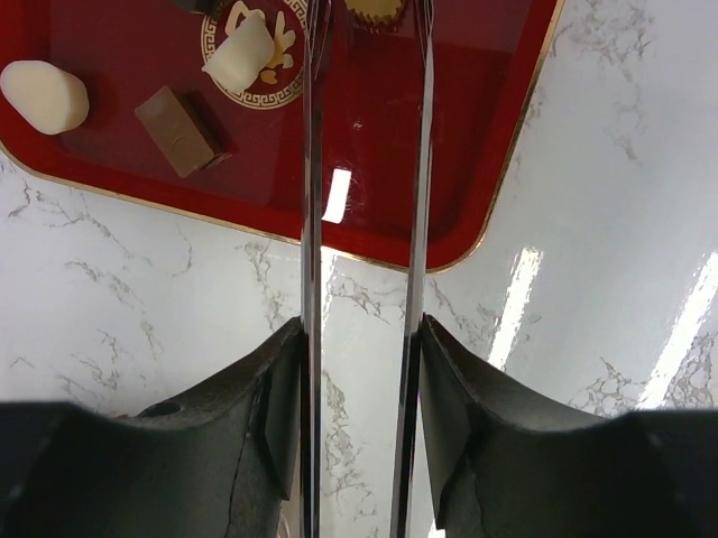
Operator: On a centred gripper, which side is a bumper pad against the red tray at (471, 147) least needed, right or left?
Robot: Left.
Operator: After a vertical cut through the gripper's center, which piece, left or right, should I keep to get rid of the brown bar?
Robot: Right.
Operator: Within the frame, could more equal-width items be lined up side by side to the right of the brown bar than to its left?
Robot: Yes.
